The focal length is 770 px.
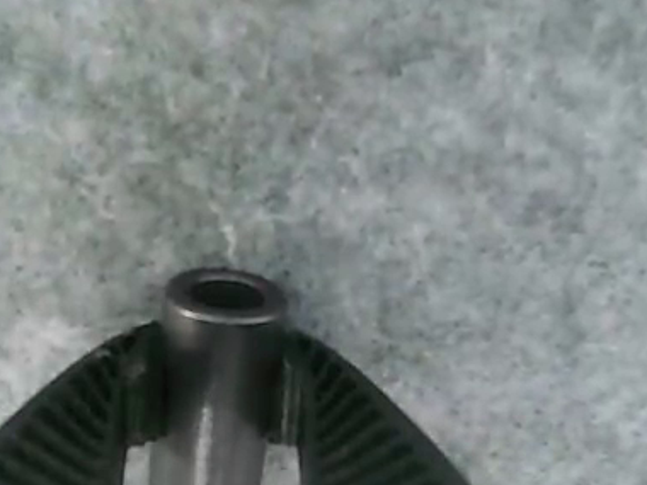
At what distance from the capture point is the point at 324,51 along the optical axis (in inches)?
4.38

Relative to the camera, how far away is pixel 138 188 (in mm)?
117

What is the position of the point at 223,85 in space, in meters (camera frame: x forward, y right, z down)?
(0.112, -0.015, -0.023)

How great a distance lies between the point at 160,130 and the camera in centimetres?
11.4

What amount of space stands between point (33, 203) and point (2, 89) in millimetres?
18

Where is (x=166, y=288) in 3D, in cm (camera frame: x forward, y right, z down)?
(11.2, -2.3, 0.7)

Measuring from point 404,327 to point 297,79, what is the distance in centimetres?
4.4

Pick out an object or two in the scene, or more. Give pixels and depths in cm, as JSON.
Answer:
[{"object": "dark hollow sleeve", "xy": [217, 421], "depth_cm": 11.2}]

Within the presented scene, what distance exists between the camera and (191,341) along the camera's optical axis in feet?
0.35

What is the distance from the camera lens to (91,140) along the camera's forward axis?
11.4 cm

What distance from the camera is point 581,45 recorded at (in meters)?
0.11

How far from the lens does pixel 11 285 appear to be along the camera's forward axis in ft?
0.40

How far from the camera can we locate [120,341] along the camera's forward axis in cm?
11.7

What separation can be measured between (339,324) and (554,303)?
0.113ft

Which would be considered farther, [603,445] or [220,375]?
[603,445]

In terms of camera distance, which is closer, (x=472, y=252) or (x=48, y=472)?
(x=48, y=472)

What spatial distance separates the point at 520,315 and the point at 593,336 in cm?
1.3
